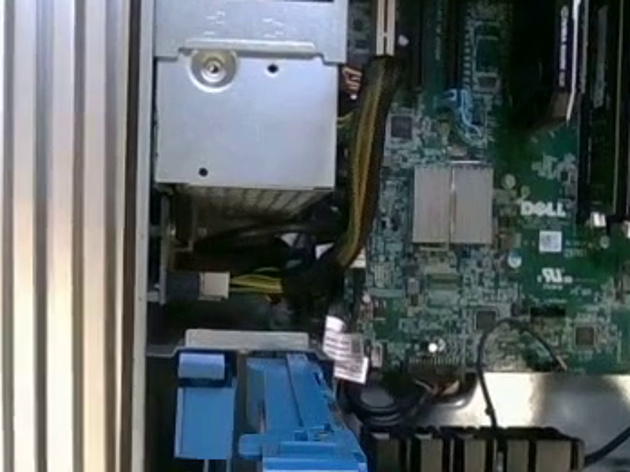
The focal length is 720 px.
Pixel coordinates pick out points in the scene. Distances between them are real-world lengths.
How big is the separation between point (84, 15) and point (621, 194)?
12.62 inches

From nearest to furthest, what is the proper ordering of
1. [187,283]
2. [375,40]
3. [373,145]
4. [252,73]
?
[252,73]
[187,283]
[373,145]
[375,40]

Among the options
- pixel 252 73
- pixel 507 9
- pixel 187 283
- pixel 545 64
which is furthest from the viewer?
pixel 507 9

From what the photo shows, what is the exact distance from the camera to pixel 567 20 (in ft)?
1.15

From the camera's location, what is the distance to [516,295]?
0.41 m

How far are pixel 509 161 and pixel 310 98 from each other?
19.8 centimetres

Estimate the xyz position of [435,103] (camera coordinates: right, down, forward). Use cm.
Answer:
(6.6, -7.3, 41.1)

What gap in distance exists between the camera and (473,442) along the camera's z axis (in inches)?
12.99

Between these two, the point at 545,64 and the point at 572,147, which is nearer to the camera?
the point at 545,64

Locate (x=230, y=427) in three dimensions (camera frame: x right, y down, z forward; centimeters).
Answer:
(-3.1, 7.0, 25.2)

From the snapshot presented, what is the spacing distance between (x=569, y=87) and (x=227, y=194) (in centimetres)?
17.8

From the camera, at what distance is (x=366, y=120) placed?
32.2 cm

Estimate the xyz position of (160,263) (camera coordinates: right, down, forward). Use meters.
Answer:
(-0.059, 0.010, 0.266)

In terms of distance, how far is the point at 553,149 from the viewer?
0.42 metres

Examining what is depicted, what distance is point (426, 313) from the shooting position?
0.41 m

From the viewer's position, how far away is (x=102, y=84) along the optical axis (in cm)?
41.2

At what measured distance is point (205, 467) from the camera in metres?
0.28

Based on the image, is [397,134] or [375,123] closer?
[375,123]

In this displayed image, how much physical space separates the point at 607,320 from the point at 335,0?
26.6 cm

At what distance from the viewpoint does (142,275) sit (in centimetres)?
23.7

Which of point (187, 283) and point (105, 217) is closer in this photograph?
point (187, 283)

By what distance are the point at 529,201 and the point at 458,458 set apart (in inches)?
6.29

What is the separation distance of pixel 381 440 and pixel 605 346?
0.554ft
